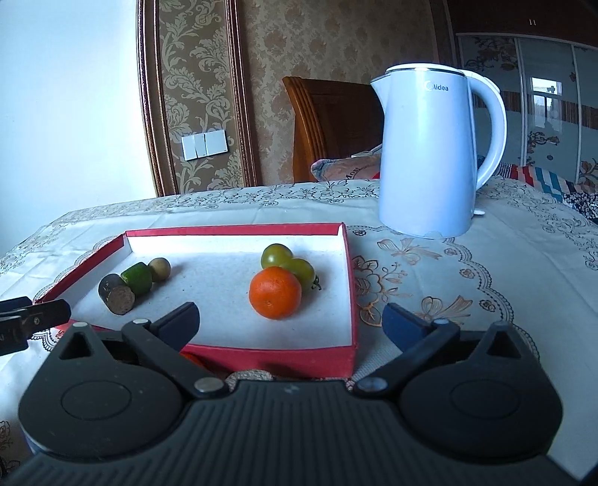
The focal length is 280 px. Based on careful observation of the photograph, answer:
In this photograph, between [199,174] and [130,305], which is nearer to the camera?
[130,305]

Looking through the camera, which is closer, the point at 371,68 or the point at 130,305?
the point at 130,305

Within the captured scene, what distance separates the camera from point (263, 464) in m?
0.035

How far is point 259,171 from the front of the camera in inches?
46.83

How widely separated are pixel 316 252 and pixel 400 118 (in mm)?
208

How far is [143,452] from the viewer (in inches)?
1.28

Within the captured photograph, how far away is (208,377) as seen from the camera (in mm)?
59

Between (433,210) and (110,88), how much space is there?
1028mm

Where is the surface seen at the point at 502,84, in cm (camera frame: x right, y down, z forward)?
(251.0, -179.9, 219.6)

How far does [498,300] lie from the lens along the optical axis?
207 mm

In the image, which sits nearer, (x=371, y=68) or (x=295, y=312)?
(x=295, y=312)

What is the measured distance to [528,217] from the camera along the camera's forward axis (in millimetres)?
359

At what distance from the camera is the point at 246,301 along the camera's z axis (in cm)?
25.6

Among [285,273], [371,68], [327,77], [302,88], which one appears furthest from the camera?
[371,68]

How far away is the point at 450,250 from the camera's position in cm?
30.2

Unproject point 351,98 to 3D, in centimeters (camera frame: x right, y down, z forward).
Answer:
(32.5, -73.1, 133.2)

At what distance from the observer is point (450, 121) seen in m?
0.289

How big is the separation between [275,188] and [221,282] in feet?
1.197

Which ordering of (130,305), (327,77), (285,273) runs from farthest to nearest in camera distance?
(327,77) > (130,305) > (285,273)

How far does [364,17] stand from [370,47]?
226 millimetres

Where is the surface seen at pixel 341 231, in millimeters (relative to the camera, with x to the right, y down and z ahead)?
(59, -5, 318)

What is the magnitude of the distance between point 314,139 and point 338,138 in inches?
6.48

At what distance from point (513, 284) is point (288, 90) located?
118.4 centimetres
